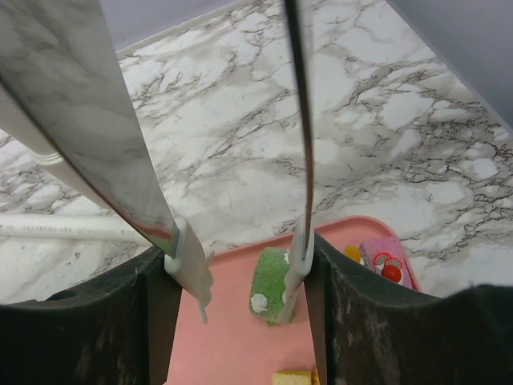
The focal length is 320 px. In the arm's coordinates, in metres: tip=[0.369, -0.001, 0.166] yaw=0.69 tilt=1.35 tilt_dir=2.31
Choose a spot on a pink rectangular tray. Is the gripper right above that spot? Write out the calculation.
Pink rectangular tray: pixel (234, 349)
Going straight down, the gripper lands at: (279, 282)
Gap right in the image ≈ -0.047 m
Gap up in the image ≈ -0.046 m
Image right, in the arm's axes = (cos(yaw), sin(yaw)) = (cos(0.69), sin(0.69)) = (0.771, 0.637)
Image up, in the arm's axes = (-sin(yaw), cos(yaw)) = (-0.637, 0.771)
Move = gap right × image right + gap up × image up = -0.047 × (0.771, 0.637) + (-0.046) × (-0.637, 0.771) = (-0.007, -0.065) m
Goal = tip + move = (0.369, -0.001) + (-0.007, -0.065) = (0.362, -0.066) m
Length of the move = √((-0.007)² + (-0.065)²) = 0.065 m
Lined up (within 0.02 m)? 0.065 ≥ 0.02, so no
